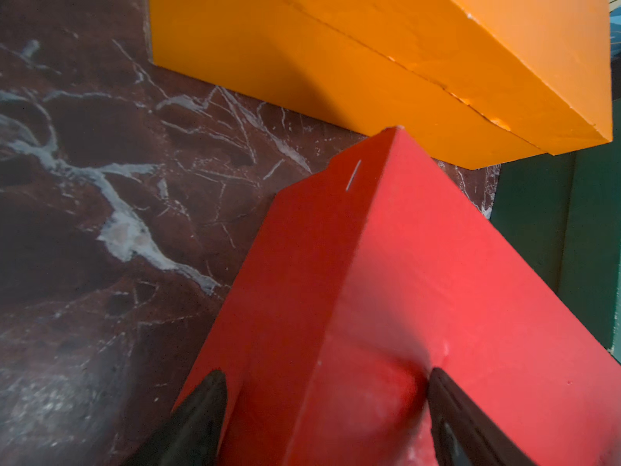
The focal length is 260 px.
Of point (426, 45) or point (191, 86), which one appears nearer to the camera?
point (426, 45)

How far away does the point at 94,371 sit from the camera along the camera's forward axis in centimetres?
14.1

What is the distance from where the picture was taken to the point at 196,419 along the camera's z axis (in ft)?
0.25

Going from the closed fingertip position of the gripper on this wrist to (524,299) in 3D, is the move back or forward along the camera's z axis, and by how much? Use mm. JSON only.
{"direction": "forward", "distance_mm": 34}

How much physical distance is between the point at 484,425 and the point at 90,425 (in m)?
0.18

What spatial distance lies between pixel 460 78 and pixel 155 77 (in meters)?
0.18

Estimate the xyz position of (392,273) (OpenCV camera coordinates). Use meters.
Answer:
(0.028, 0.013, 0.088)

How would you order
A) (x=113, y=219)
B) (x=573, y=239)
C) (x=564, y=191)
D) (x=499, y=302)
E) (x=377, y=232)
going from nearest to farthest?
1. (x=377, y=232)
2. (x=499, y=302)
3. (x=113, y=219)
4. (x=573, y=239)
5. (x=564, y=191)

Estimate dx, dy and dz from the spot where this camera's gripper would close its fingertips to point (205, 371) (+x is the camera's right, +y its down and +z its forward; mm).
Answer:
(-60, 17, 44)

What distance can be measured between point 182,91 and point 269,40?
0.07m

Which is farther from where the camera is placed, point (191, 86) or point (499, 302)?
point (191, 86)

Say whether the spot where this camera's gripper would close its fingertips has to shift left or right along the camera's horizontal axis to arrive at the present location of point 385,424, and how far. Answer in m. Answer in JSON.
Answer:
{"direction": "right", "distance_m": 0.019}

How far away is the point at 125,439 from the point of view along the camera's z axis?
0.15 metres

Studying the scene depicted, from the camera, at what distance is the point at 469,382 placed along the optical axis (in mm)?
105

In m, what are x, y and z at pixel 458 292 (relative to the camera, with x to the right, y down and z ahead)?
(0.061, 0.023, 0.104)

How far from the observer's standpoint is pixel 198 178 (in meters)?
0.17

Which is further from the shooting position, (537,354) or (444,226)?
(537,354)

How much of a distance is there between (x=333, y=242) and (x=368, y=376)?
0.138 ft

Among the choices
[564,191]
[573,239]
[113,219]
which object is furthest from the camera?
[564,191]

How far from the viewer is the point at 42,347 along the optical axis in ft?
0.44

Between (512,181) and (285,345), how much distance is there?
382 millimetres

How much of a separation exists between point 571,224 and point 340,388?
309 mm

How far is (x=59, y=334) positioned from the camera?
0.14 metres

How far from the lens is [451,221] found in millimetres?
104

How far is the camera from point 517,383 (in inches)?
4.86

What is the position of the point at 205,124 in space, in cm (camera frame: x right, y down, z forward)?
(-6.6, -6.4, 16.9)

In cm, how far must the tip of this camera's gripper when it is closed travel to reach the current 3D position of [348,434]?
2.0
